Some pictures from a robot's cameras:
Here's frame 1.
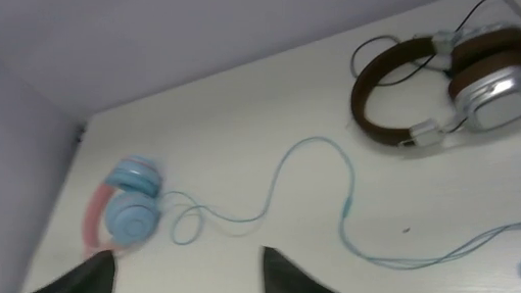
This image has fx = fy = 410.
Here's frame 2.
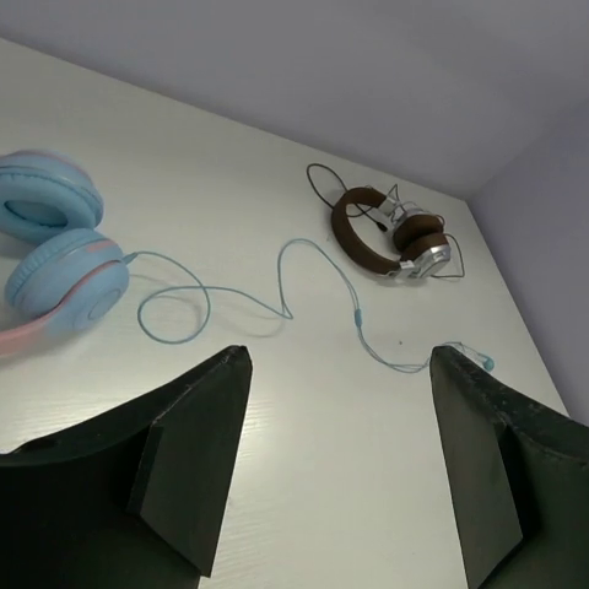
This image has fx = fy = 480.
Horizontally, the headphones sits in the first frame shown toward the right.
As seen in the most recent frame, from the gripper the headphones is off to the left.
